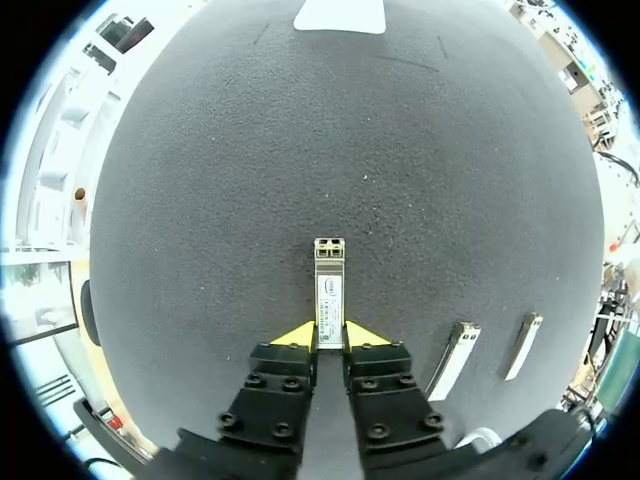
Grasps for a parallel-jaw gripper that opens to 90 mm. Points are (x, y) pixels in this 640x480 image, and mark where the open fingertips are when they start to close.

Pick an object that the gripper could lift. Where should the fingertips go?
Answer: [[426, 364], [469, 364]]

